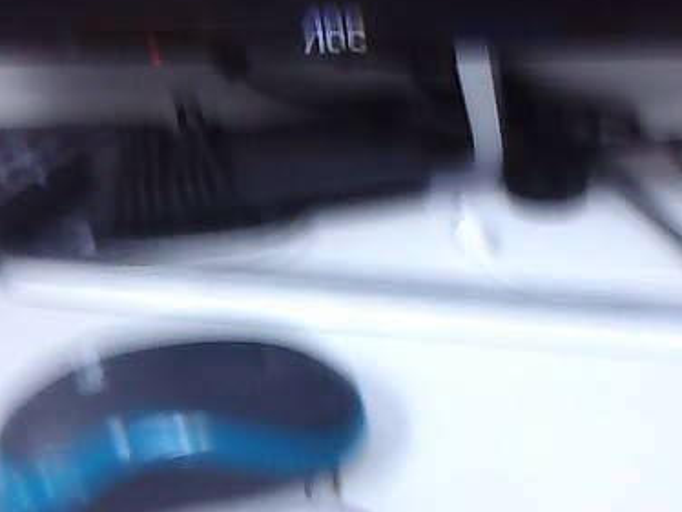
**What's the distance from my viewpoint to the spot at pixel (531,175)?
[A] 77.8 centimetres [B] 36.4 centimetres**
B

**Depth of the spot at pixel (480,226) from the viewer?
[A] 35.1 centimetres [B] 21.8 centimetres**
A

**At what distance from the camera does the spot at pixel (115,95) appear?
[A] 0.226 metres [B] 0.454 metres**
B

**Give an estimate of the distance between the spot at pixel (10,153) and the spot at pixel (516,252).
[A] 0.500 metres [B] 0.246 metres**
B

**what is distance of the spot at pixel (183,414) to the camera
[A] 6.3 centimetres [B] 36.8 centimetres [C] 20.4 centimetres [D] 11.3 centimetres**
C

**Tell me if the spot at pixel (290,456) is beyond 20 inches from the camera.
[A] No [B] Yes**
A

